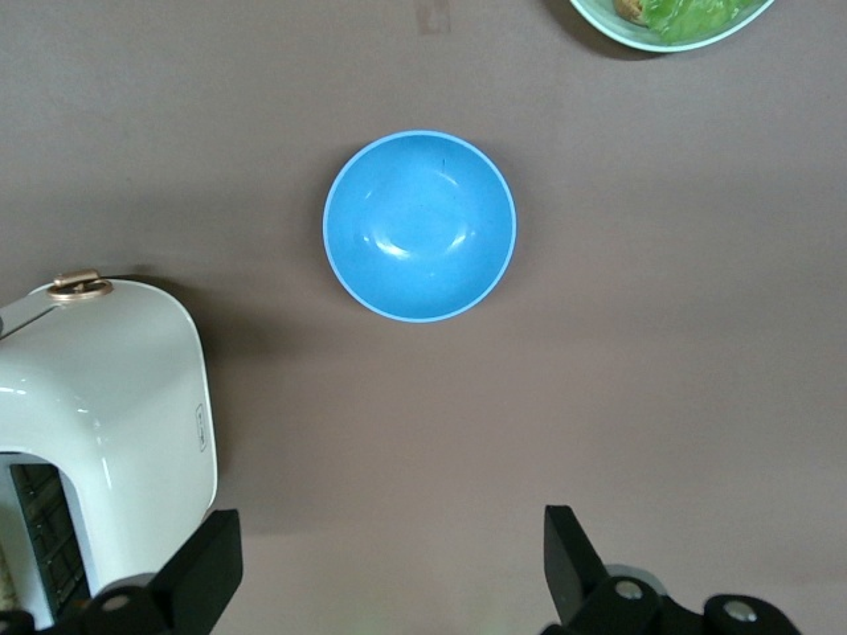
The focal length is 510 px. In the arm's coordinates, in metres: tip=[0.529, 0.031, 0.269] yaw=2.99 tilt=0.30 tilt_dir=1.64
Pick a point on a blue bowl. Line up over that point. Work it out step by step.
Blue bowl: at (418, 214)
Going straight down, the gripper lands at: (390, 284)
Error right in the image ≈ 0.024 m
Error up in the image ≈ 0.049 m
Image right, in the arm's axes = (cos(yaw), sin(yaw)) = (cos(2.99), sin(2.99)) = (-0.989, 0.151)
Image up, in the arm's axes = (-sin(yaw), cos(yaw)) = (-0.151, -0.989)
Move = error right * image right + error up * image up = 0.024 * (-0.989, 0.151) + 0.049 * (-0.151, -0.989) = (-0.031, -0.045) m
Goal = tip + move = (0.529, 0.031) + (-0.031, -0.045) = (0.498, -0.014) m
Length of the move = sqrt((-0.031)^2 + (-0.045)^2) = 0.055 m
Lined up to begin with (within 0.02 m)? 0.055 >= 0.02, so no
